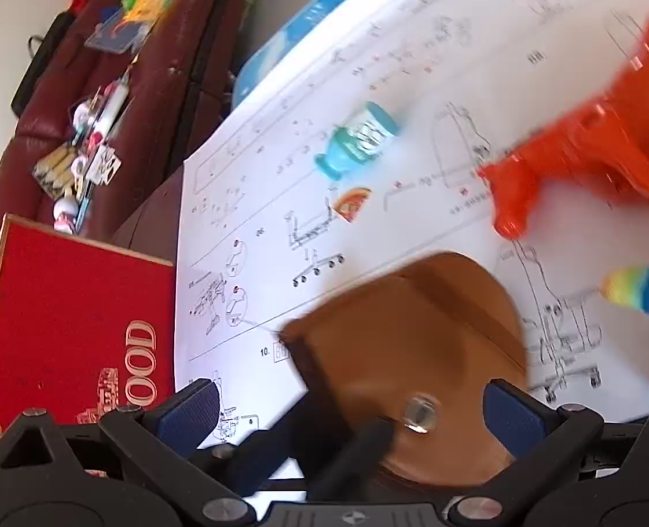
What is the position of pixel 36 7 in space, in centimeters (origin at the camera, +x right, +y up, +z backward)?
(-180.5, 158.2, -187.2)

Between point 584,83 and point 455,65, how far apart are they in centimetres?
9.9

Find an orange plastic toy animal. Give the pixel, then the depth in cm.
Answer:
(626, 130), 12.6 cm

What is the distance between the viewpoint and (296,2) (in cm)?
167.7

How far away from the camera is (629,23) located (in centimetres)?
17.9

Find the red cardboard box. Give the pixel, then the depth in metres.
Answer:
[81,322], 0.394 metres

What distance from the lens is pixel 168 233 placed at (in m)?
0.631

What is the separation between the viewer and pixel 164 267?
1.634ft

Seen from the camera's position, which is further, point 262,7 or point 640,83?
point 262,7

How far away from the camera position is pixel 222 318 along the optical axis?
39.9 cm

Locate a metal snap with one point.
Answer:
(421, 413)

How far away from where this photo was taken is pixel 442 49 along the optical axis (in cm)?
28.4

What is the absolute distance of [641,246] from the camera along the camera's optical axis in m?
0.159

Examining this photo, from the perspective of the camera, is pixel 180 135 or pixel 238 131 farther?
pixel 180 135

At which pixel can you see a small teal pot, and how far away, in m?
(358, 139), 0.284 m

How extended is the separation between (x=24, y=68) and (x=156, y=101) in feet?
4.202

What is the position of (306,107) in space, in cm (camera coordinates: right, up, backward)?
(-1.8, 14.8, -39.4)

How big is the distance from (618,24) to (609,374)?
0.663 ft

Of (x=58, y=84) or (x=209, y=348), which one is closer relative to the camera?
(x=209, y=348)

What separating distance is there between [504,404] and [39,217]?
189.6 cm

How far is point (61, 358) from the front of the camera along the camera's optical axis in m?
0.364

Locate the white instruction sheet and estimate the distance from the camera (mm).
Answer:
(284, 182), 381 mm
